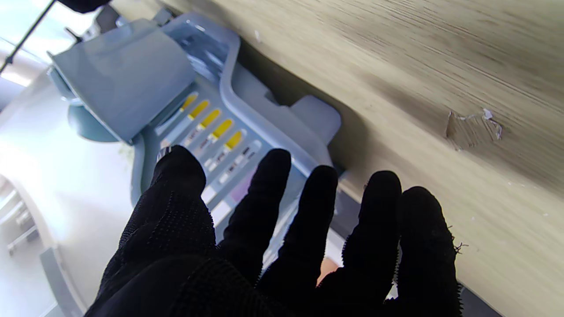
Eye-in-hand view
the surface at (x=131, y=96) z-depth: 225 millimeters
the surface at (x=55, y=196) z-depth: 828 millimeters
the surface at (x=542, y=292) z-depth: 232 millimeters
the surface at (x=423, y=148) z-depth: 176 millimeters
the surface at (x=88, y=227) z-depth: 774 millimeters
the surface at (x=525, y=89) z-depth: 91 millimeters
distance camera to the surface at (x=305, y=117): 232 millimeters
